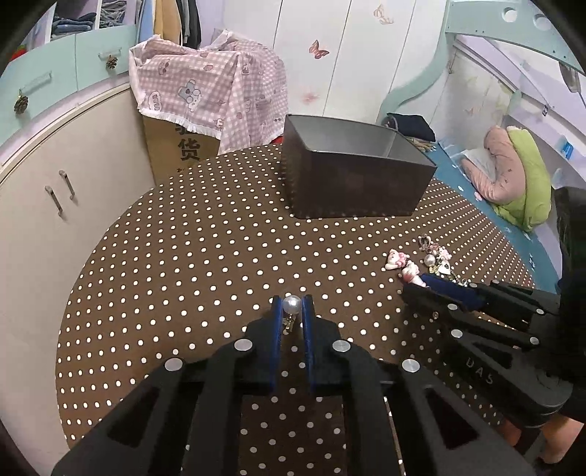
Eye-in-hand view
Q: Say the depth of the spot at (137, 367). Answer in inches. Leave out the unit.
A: 4.0
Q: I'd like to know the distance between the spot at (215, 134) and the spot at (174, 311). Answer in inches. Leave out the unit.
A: 28.3
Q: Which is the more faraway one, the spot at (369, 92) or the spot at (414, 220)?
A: spot at (369, 92)
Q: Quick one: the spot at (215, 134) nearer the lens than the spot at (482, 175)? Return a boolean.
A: true
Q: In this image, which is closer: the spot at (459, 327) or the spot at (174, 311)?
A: spot at (459, 327)
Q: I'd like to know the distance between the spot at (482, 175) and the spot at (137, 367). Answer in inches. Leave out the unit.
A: 65.3
